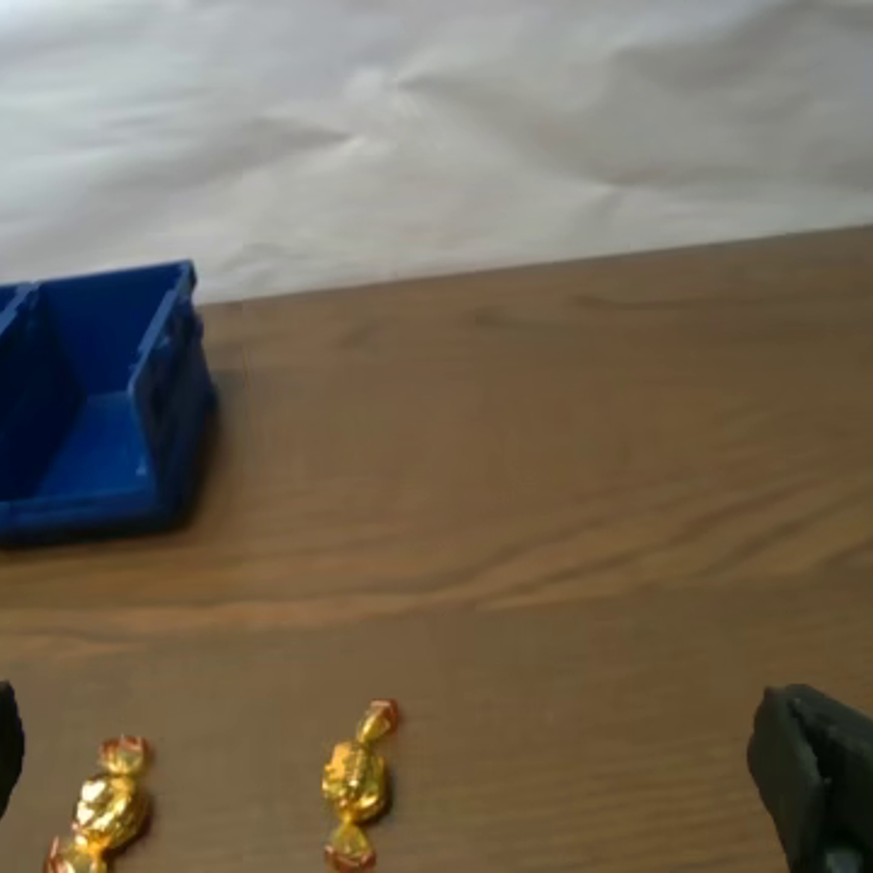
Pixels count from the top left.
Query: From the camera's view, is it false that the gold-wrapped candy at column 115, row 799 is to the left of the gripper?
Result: No
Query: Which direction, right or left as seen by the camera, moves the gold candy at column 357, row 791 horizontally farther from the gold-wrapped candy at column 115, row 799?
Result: Right
